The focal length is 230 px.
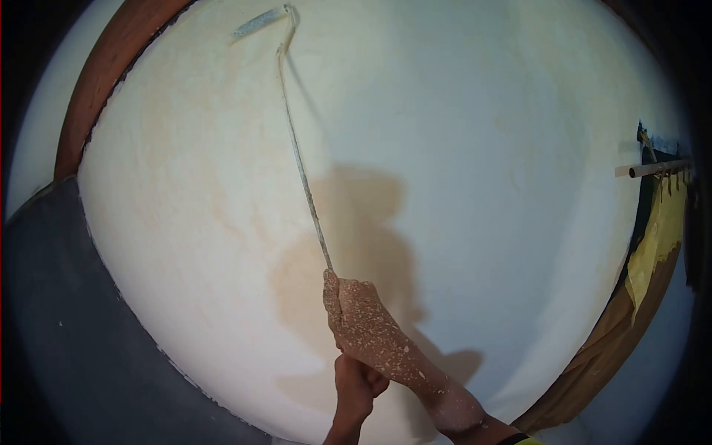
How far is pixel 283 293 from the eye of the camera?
1.441 feet

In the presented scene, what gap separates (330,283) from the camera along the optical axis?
9.63 inches

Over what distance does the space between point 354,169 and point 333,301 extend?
0.614ft

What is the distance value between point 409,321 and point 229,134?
18.72 inches

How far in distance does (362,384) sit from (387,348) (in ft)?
0.239

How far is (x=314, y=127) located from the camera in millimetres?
296

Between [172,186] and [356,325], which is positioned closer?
[356,325]

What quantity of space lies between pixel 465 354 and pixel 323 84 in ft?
2.160

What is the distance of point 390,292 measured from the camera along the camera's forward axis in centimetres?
39.6

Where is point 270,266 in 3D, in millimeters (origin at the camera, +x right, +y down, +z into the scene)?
(-154, 62, 412)

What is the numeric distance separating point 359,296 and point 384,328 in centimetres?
4.3

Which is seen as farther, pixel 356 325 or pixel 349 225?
pixel 349 225

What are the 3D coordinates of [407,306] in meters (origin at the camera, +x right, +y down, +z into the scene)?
(0.105, 0.135, 0.406)

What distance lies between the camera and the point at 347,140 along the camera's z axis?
0.987ft

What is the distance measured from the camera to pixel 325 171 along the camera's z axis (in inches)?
12.71

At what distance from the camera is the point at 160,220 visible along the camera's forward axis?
1.315 ft

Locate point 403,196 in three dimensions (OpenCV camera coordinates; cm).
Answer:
(7.8, -5.6, 33.5)

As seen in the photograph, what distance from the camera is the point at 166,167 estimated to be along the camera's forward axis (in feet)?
1.106

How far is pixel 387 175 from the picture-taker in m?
0.322

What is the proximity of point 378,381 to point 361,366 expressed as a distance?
0.041 metres
